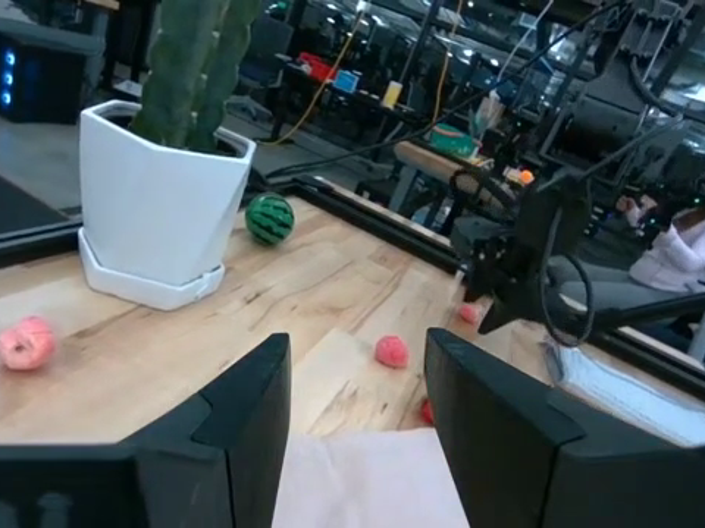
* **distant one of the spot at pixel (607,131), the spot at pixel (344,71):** the spot at pixel (344,71)
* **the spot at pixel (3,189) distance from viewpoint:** 1.942 m
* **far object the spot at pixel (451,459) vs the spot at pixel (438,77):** the spot at pixel (438,77)
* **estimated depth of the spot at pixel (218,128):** 0.387 m
